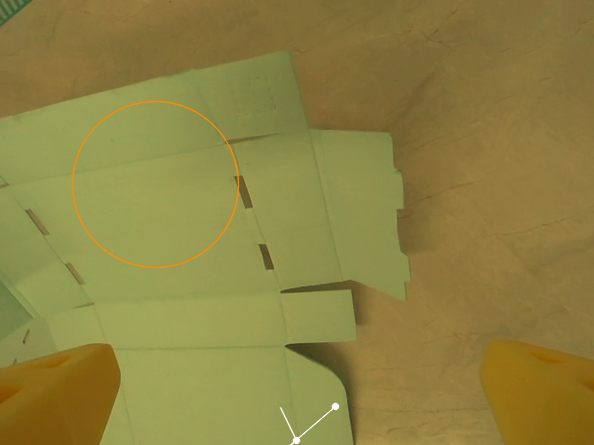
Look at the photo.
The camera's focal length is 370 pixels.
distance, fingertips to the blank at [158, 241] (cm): 16.2
